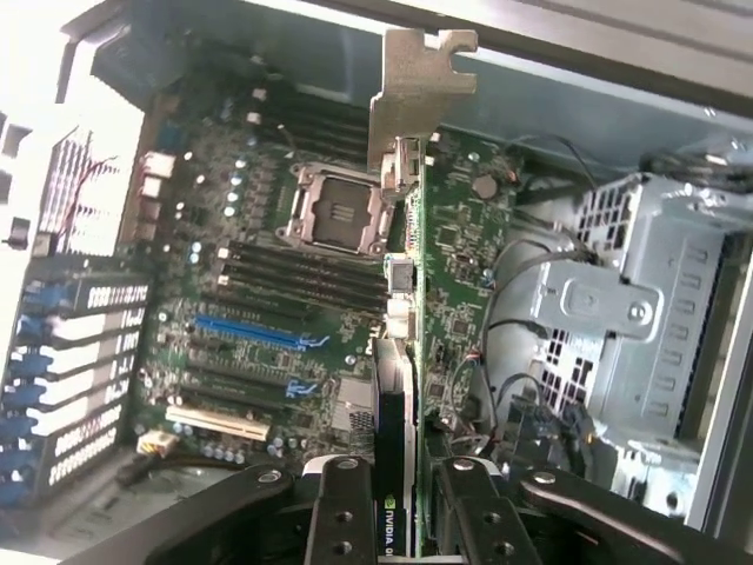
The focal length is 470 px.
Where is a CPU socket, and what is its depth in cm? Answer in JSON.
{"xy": [341, 214], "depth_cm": 39.5}
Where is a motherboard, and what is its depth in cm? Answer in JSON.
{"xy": [273, 238], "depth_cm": 39.6}
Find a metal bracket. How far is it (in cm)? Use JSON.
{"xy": [581, 299], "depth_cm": 32.5}
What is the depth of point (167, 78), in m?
0.336
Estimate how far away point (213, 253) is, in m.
0.395
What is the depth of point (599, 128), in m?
0.320
